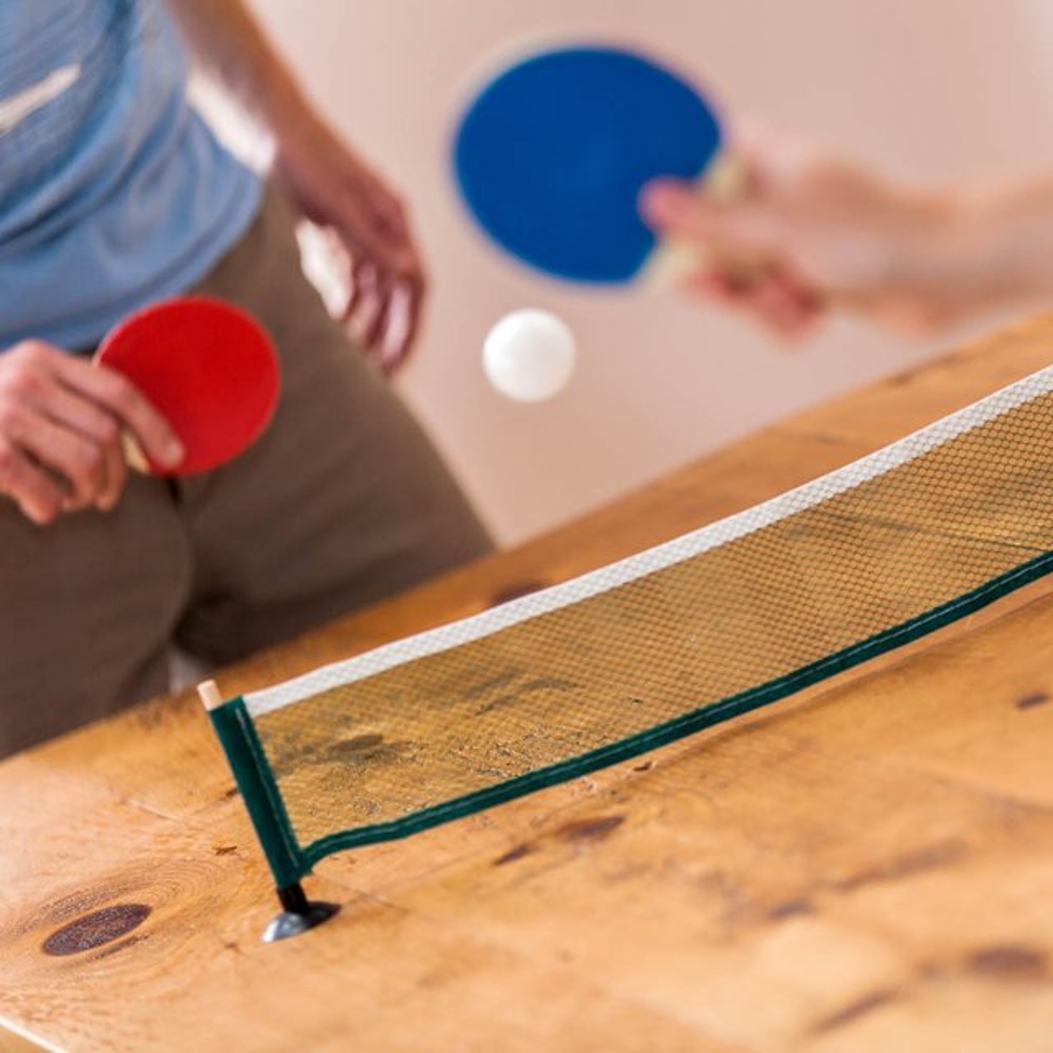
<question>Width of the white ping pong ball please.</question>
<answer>Around 0.04 m.</answer>
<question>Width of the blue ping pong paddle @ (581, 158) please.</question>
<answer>Around 0.12 m.</answer>
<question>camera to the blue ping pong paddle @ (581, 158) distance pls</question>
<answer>Around 1.22 m.</answer>
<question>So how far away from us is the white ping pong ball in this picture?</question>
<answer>Around 1.26 m.</answer>
